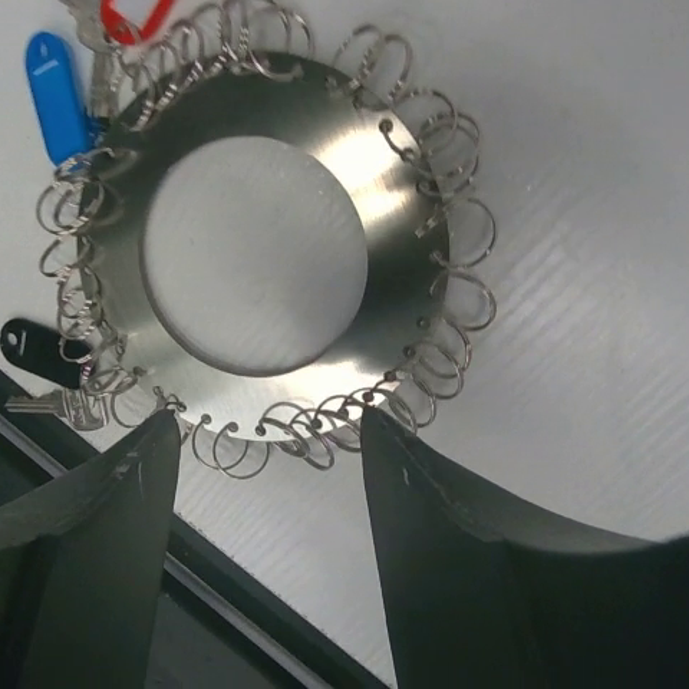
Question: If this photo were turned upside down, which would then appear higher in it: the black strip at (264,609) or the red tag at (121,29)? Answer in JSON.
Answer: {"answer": "the black strip"}

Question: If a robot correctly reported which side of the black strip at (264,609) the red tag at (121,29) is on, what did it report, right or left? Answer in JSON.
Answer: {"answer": "left"}

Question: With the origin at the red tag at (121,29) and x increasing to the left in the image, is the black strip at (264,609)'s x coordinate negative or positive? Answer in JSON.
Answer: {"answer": "negative"}

